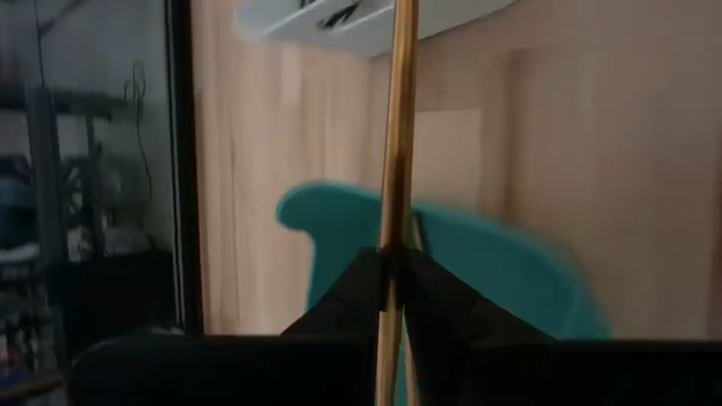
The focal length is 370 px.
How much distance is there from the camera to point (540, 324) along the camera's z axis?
0.18 meters

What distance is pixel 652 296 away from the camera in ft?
0.50

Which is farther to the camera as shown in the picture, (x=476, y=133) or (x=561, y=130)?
(x=476, y=133)

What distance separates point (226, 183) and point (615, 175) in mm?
297

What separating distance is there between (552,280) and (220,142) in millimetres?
293

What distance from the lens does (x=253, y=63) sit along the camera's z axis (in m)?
0.30

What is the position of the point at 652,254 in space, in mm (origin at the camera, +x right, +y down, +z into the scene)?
(121, 20, 151)

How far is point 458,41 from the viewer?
19.5cm

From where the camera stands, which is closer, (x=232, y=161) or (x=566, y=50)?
(x=566, y=50)

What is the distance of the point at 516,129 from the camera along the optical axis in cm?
18.1

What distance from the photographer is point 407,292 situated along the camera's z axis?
0.09 m

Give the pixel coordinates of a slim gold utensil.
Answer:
(393, 134)

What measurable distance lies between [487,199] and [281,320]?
0.655 feet

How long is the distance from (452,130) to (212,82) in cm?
24.6

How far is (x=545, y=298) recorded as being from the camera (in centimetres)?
17.7

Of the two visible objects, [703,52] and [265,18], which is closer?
[703,52]

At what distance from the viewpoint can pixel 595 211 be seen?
0.16 m

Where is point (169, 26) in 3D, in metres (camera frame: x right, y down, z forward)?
(-0.187, -0.175, 0.350)
